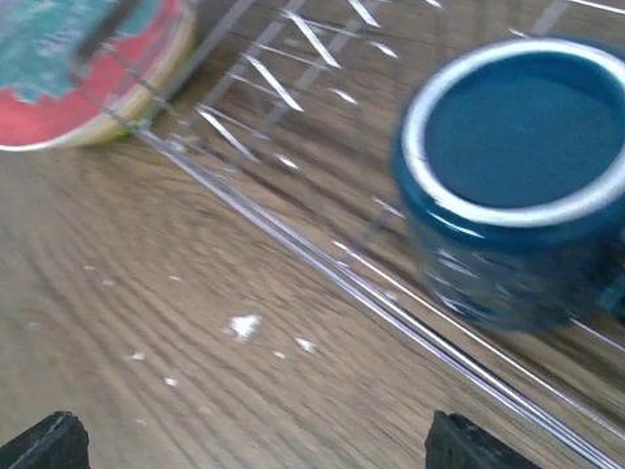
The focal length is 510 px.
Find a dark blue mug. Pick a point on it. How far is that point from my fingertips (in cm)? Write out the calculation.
Where the fingertips would meet: pixel (257, 443), depth: about 9.5 cm
Dark blue mug: pixel (530, 157), depth: about 15.9 cm
Ahead = object depth - fingertip depth = 15.9 - 9.5 = 6.4 cm
Right of the fingertips: about 8.7 cm
Down from the fingertips: about -6.6 cm
Total distance = sqrt(ahead^2 + right^2 + down^2) = sqrt(6.4^2 + 8.7^2 + (-6.6)^2) = 12.7 cm
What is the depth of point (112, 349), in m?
0.349
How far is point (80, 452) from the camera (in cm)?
9.8
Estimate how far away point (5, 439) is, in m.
0.359
